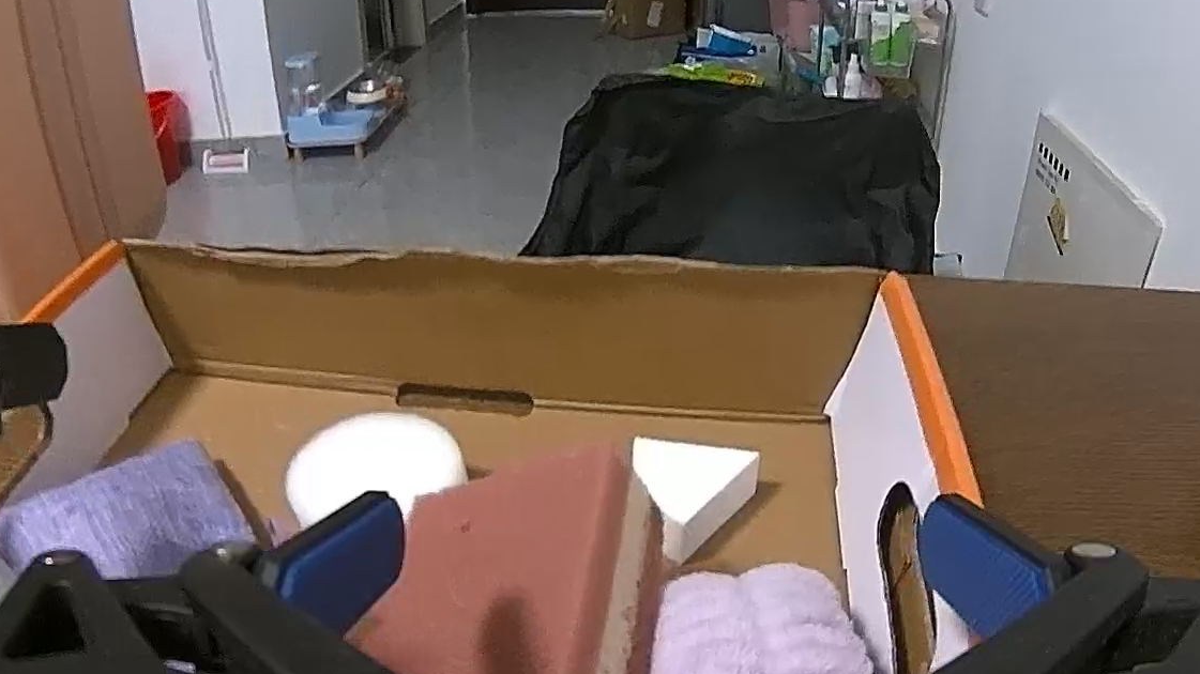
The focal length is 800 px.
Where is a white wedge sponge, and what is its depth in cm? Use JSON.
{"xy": [697, 483], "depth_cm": 25.6}
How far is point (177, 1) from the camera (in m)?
2.216
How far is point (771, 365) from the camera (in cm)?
29.9
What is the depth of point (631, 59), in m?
3.573
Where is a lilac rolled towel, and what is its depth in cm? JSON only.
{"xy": [761, 643], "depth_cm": 17.2}
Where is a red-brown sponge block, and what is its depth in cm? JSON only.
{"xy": [526, 579], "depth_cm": 17.7}
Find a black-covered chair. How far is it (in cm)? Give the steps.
Location: (740, 172)
Endpoints: (558, 160), (939, 177)
Size in the image = √((939 - 558)² + (177 - 160)²) = 381 px
True size ≈ 50.2 cm
Distance from the camera = focal length × true size / size in the image = 800 × 50.2 / 381 = 105.4 cm
